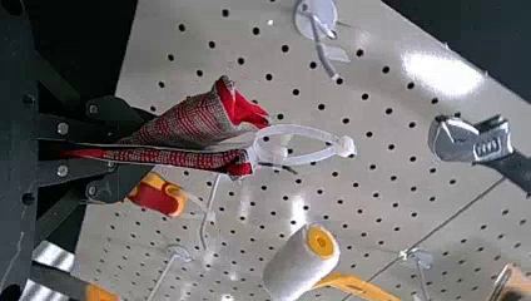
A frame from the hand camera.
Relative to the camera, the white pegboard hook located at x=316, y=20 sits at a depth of 8.8 inches.
